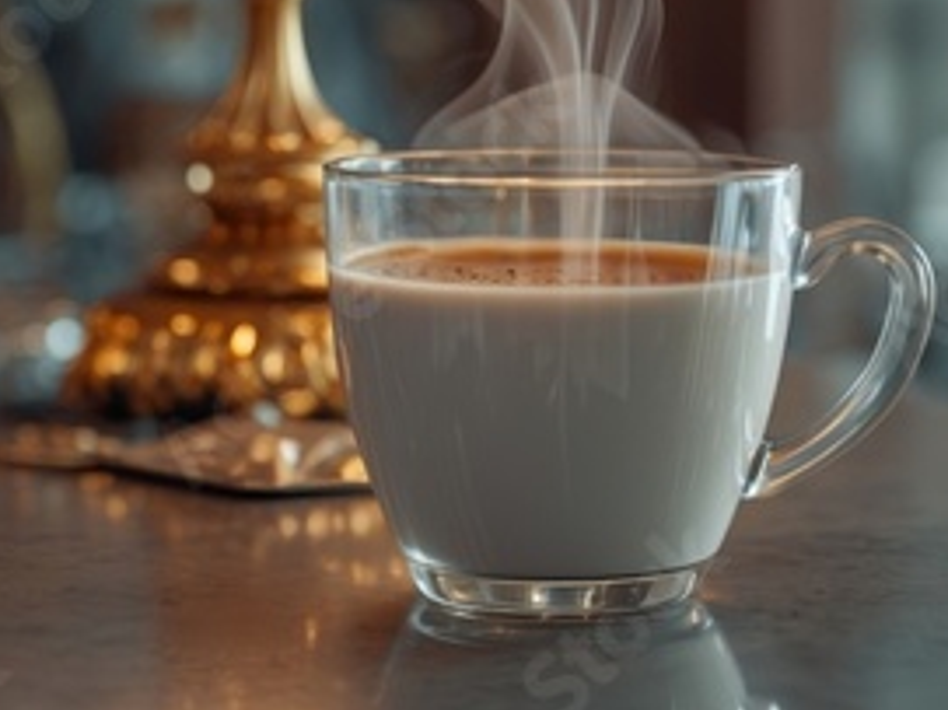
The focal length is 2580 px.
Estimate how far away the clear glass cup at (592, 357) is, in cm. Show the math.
Endpoints: (332, 322), (933, 322)
True span ≈ 13.9 cm
Apparent span = 933 - 332 = 601 px
Depth = focal length * true span / apparent span = 2580 * 13.9 / 601 = 59.7 cm
